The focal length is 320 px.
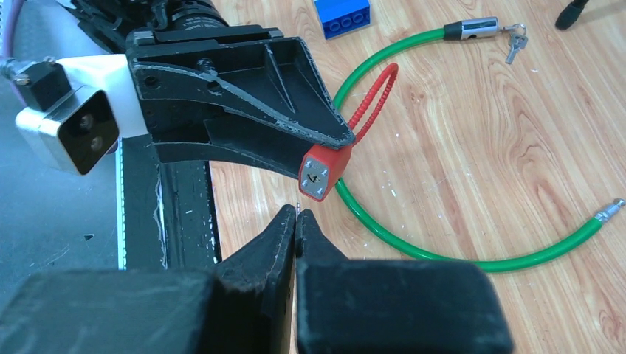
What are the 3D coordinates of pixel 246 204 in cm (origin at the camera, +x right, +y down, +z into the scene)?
(-7.6, 3.6, 38.6)

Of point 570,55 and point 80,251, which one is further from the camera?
point 80,251

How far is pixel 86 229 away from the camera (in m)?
0.415

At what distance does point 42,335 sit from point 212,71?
0.162 meters

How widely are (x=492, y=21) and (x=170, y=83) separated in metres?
0.377

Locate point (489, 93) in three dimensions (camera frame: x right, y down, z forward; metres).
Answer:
(0.210, -0.096, 0.368)

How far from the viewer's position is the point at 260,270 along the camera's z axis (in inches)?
3.07

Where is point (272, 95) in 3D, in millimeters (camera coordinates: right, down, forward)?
(-22, -47, 186)

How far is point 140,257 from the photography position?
388mm

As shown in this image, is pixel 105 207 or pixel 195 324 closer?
pixel 195 324

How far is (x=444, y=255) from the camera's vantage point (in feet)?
1.076

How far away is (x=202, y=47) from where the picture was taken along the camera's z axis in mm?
175

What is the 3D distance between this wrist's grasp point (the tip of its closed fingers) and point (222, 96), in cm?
7.9

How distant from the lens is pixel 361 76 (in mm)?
401

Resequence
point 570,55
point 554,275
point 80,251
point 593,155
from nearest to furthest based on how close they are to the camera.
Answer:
1. point 554,275
2. point 593,155
3. point 570,55
4. point 80,251

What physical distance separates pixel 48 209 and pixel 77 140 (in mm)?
358

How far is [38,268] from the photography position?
0.411 meters

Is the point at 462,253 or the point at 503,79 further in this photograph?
the point at 503,79

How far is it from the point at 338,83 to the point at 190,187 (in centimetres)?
23.3

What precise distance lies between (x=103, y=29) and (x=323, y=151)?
25.1 cm

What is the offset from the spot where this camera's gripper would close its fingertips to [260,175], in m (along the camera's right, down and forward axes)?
(-0.055, -0.018, 0.244)

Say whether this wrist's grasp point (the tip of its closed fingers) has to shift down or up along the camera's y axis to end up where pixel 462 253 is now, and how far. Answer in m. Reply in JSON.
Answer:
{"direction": "down", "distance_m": 0.063}

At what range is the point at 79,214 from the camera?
0.424 metres

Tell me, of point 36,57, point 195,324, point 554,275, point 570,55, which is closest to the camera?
point 195,324

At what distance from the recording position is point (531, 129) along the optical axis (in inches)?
13.68

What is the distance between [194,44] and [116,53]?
0.871 ft

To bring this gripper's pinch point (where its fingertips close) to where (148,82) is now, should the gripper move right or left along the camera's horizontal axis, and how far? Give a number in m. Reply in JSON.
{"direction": "left", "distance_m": 0.080}
